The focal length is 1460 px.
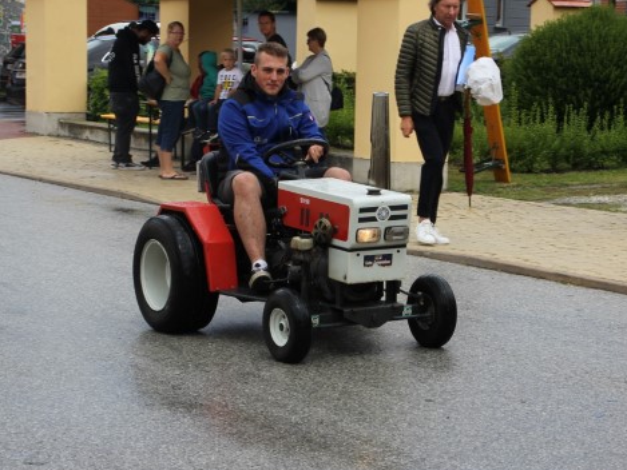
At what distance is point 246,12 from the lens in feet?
167

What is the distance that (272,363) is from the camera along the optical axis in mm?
7682

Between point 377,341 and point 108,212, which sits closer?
point 377,341

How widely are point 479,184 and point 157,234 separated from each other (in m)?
8.68

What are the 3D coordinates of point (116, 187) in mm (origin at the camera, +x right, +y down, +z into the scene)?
(-2205, -533, 16483)

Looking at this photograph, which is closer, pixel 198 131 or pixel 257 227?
pixel 257 227

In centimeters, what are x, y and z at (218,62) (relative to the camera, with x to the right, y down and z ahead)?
(-128, -234, 1984)

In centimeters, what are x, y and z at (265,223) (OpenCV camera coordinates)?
(-27, -6, 808)

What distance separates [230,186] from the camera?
8.14 meters

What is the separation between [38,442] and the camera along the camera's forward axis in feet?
20.2

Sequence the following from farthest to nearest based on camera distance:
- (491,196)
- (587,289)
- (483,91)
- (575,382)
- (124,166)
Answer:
1. (124,166)
2. (491,196)
3. (483,91)
4. (587,289)
5. (575,382)

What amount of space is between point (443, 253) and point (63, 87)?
46.2ft

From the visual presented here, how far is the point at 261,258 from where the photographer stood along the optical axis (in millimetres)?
8015

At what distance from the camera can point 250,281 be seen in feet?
26.4

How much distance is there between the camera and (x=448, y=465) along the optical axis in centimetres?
585

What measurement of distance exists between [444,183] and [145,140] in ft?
22.5

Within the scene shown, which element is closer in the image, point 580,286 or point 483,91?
point 580,286

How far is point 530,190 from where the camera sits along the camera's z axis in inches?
634

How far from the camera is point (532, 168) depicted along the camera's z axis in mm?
17810

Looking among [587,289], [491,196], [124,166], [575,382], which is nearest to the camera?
[575,382]

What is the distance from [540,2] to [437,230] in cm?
1231

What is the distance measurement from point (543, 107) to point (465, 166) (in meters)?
5.69

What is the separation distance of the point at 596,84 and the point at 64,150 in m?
7.82
